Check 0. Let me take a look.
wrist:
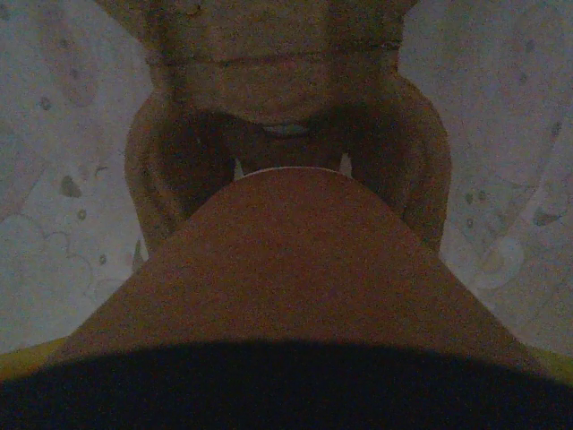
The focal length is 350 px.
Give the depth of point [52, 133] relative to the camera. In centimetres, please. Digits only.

15.7

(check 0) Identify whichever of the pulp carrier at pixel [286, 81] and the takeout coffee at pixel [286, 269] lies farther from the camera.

pulp carrier

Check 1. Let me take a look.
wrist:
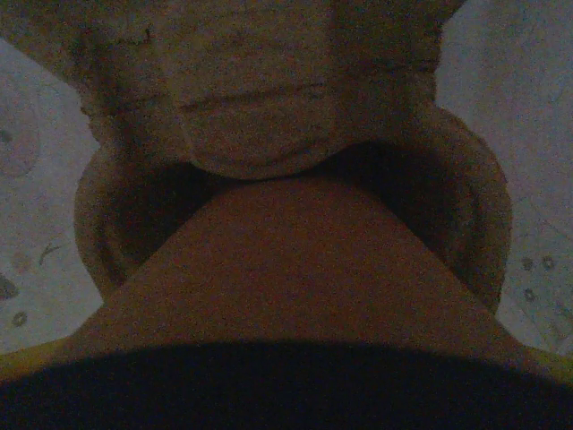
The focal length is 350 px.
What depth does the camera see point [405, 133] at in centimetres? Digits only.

8.0

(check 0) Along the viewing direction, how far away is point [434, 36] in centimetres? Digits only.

12.7

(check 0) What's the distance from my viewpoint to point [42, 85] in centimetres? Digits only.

14.6

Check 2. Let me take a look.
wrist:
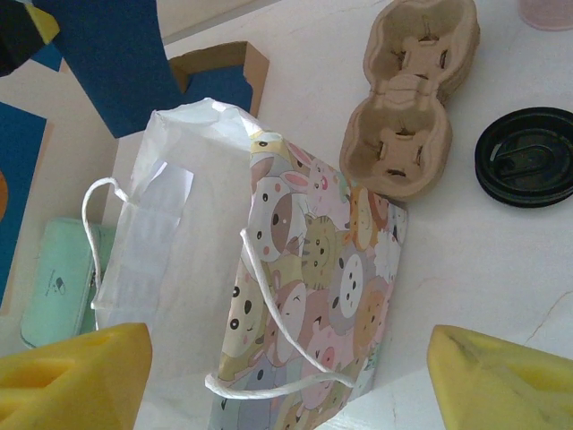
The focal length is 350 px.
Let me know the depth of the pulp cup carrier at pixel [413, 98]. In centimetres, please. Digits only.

35.0

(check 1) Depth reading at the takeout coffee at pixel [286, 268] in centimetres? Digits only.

5.6

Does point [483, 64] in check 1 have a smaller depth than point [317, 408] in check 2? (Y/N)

Y.

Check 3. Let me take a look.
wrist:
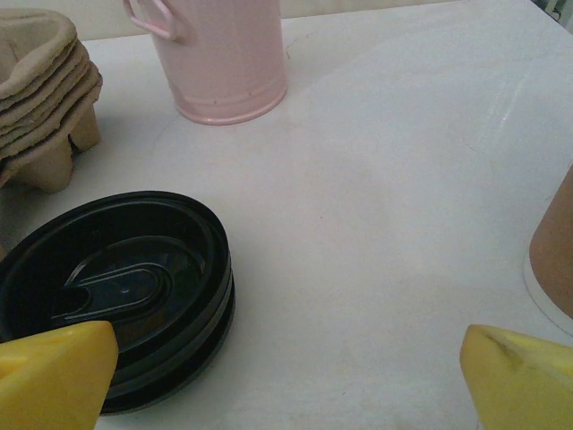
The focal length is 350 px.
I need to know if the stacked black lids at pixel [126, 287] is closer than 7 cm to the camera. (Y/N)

N.

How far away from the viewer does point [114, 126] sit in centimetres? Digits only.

27.0

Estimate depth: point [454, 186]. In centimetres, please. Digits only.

20.3

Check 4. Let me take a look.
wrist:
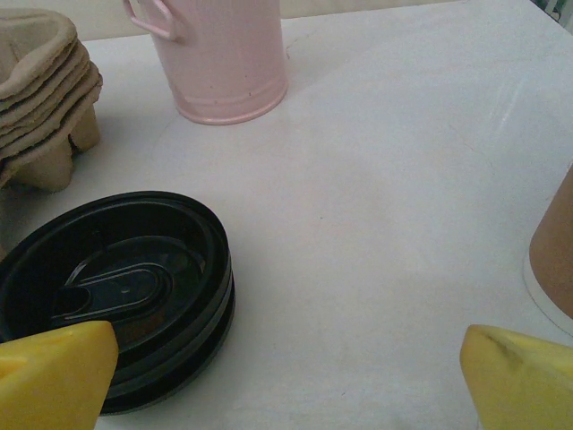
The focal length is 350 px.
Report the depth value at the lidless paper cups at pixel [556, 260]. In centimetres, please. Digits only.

13.8

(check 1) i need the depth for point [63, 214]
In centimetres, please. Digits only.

13.5

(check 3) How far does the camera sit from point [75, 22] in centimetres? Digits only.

39.7

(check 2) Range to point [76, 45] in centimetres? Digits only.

37.5

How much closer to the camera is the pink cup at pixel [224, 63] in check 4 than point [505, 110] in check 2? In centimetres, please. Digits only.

14.7

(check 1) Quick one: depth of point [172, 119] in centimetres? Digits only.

8.9

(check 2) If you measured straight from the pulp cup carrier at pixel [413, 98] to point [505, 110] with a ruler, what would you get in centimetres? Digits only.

10.8

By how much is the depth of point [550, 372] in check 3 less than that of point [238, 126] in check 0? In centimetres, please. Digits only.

8.4

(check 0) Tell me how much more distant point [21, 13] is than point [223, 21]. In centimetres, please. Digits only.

3.6

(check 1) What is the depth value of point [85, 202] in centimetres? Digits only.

9.7

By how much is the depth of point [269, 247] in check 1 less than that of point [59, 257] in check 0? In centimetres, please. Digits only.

10.7

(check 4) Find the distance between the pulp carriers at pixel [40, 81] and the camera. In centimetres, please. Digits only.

17.9

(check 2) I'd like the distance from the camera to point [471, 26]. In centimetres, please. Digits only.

33.0

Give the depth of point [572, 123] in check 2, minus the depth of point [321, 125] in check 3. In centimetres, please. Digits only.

5.6

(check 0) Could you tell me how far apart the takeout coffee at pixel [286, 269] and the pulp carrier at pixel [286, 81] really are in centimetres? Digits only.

6.4

